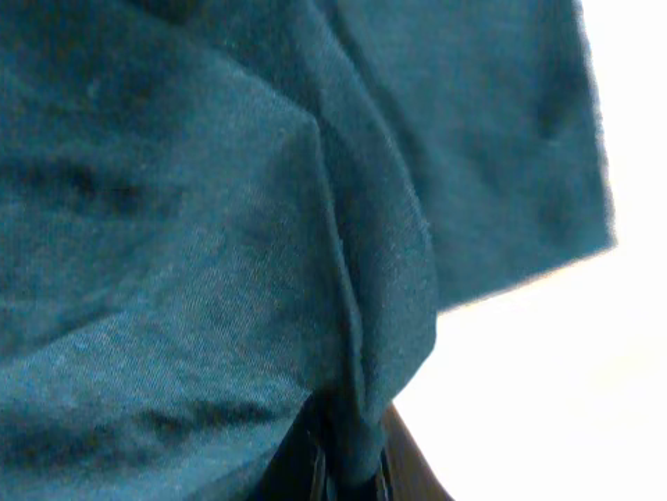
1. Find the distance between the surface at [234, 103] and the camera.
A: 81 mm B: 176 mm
A
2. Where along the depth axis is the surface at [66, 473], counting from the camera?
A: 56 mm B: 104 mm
B
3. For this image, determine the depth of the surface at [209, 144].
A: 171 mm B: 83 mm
B
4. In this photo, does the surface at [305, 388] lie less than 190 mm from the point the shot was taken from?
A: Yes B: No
A
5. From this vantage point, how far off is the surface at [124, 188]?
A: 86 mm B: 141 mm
A
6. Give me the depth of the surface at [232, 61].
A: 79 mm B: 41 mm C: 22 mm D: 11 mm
A
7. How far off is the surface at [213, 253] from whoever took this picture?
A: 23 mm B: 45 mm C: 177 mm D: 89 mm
D
